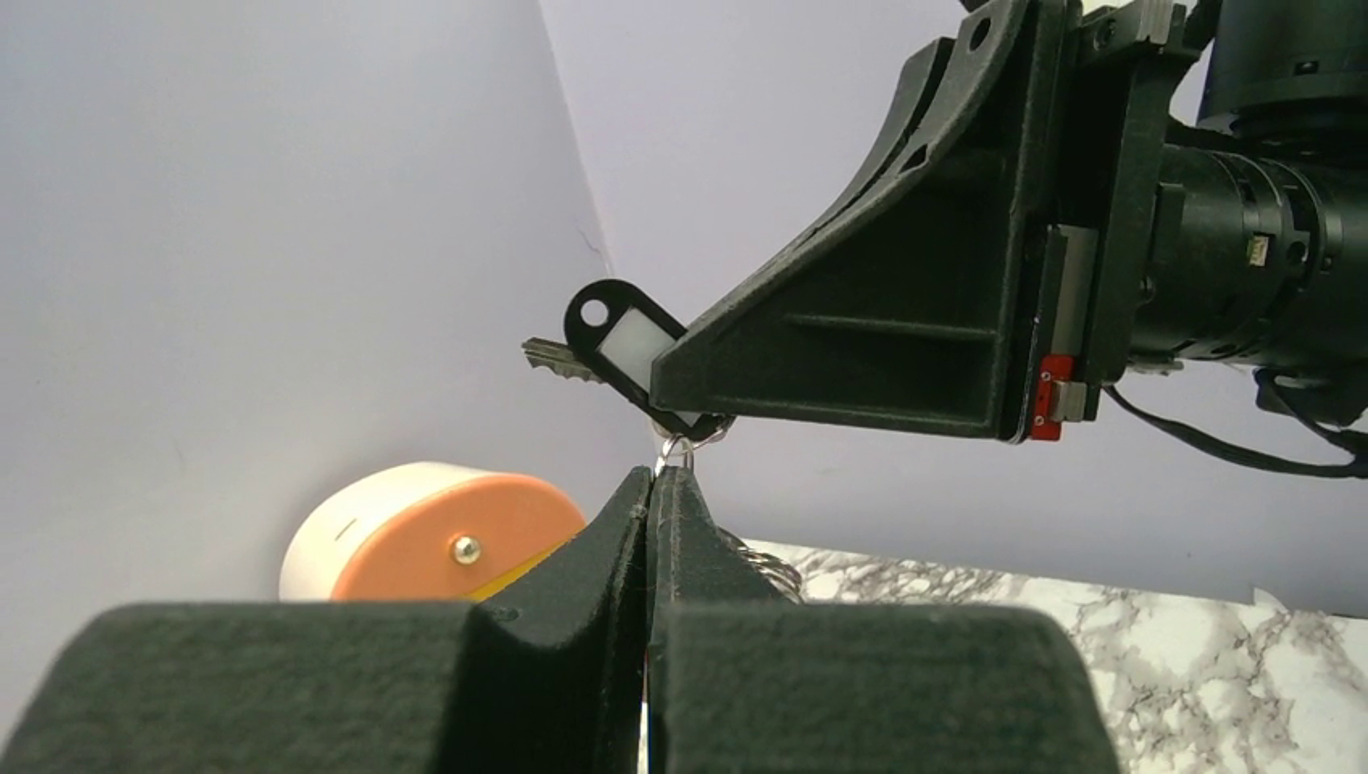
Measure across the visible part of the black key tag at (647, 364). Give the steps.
True size ≈ 2.2 cm
Opposite edges: (623, 394), (680, 324)
Size in pixels = sqrt((680 - 623)^2 + (394 - 324)^2) = 90 px
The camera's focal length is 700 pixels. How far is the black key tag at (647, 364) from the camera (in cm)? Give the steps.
Distance from the camera = focal length * true size / size in pixels = 700 * 2.2 / 90 = 17.1 cm
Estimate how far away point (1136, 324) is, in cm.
17.2
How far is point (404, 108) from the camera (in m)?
0.71
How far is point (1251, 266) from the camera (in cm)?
16.6
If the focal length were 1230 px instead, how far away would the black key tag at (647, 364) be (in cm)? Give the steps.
Distance from the camera = focal length * true size / size in pixels = 1230 * 2.2 / 90 = 30.1 cm
